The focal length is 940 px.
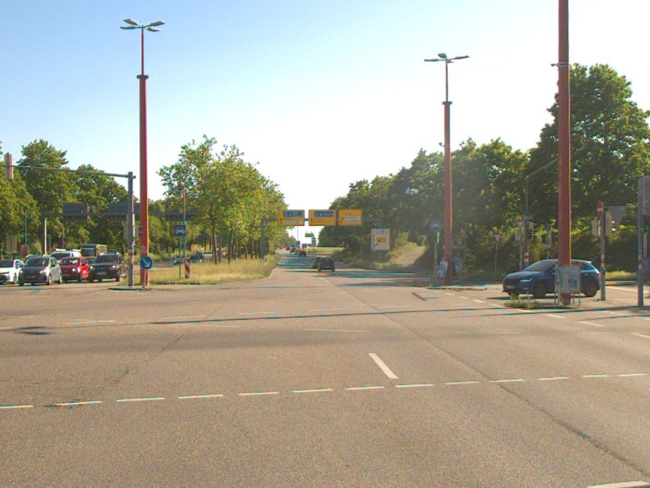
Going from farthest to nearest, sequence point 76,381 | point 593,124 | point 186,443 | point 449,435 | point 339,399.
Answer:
point 593,124
point 76,381
point 339,399
point 449,435
point 186,443

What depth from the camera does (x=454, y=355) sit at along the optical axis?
15.3 metres

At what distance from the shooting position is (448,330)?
1990 centimetres

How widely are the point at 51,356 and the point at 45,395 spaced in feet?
13.0

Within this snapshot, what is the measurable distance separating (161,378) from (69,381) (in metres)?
1.14

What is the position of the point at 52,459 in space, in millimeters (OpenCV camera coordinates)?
(-2140, 1611, 7326)

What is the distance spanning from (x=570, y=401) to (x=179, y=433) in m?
4.61

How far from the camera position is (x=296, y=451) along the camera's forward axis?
25.1ft

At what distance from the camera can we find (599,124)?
65.4 metres

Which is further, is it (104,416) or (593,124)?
(593,124)

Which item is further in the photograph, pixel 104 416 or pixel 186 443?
pixel 104 416

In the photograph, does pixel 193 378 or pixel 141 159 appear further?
pixel 141 159

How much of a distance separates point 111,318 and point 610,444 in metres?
16.7

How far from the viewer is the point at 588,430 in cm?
885

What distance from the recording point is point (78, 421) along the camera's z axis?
896cm

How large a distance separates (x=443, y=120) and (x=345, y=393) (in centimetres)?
4577

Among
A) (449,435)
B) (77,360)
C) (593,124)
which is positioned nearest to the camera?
(449,435)

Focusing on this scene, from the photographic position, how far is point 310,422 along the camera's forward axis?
9.09m

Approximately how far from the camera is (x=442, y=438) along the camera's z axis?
842 cm

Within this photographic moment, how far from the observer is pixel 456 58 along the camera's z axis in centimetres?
5527

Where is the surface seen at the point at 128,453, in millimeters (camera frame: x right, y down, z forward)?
(-1590, 1618, 7563)

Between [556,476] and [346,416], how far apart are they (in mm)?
2923

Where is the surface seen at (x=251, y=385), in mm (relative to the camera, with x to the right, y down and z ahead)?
(-906, 1665, 11587)
